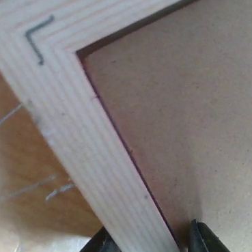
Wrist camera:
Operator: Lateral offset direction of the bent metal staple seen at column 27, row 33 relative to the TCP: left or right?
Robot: left
